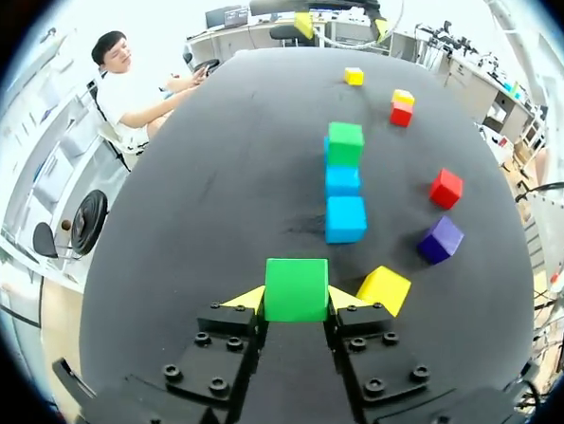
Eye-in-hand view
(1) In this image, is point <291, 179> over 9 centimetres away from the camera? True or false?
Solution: True
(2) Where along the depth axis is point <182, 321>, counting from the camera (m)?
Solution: Its depth is about 0.15 metres.
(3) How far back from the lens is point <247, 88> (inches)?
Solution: 14 inches, roughly.
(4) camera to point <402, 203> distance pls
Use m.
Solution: I'd estimate 0.19 metres.
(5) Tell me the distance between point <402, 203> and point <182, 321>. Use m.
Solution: Straight line: 0.26 metres.
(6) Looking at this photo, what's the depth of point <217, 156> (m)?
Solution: Depth: 0.25 metres.
